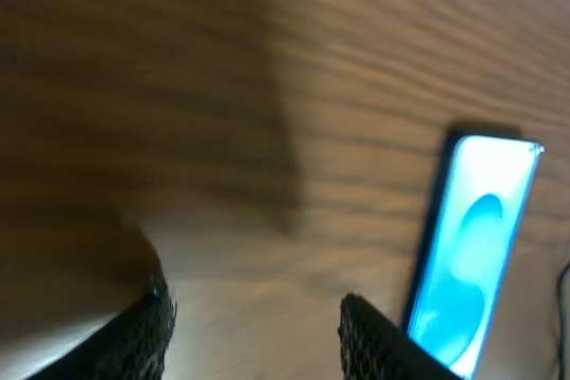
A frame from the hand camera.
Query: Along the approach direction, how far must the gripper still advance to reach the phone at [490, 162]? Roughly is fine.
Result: 8cm.
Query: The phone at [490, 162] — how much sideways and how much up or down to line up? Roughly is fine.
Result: 11cm to the right; 1cm up.
